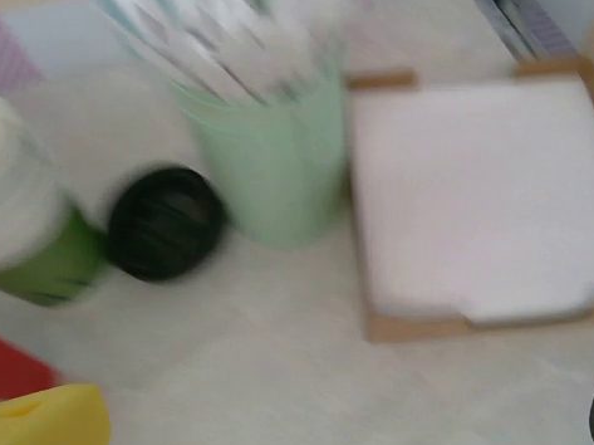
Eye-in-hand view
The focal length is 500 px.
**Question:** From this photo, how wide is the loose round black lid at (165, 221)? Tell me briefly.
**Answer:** roughly 86 mm

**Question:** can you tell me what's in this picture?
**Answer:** a blurry view of a pale countertop with a light green container full of white sticks or wrapped items, a round black object, a green and white container, and a brown holder with a white stack in it.

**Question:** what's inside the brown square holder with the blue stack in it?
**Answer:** the stack in the brown holder is actually white, not blue, and looks like paper or napkins.

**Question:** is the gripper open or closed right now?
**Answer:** it looks open

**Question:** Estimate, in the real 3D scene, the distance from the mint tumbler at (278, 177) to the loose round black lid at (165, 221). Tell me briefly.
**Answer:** Just about 119 mm.

